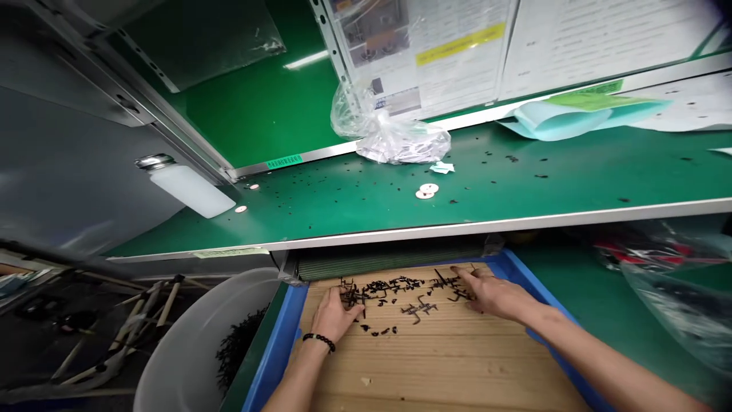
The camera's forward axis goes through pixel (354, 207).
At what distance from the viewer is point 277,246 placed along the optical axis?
201mm

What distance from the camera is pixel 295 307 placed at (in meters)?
0.481

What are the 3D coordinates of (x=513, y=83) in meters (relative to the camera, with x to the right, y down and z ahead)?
(0.236, -0.244, 0.270)

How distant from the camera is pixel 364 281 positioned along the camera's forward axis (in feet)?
1.682

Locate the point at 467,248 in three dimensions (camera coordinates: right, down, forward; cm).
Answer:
(24.7, 12.0, 39.9)

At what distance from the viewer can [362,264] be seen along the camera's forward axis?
43.2cm

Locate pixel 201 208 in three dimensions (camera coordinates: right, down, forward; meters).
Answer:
(-0.243, 0.003, 0.288)

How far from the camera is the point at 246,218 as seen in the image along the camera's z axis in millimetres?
272

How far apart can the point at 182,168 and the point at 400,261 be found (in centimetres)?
45.4

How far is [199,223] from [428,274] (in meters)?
0.529

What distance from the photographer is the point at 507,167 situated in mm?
203

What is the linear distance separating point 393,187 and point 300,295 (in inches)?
19.46

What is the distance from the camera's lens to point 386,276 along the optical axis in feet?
1.655

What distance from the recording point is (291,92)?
1.565ft

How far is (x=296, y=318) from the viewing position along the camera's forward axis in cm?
47.5

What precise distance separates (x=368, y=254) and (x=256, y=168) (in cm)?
38.4
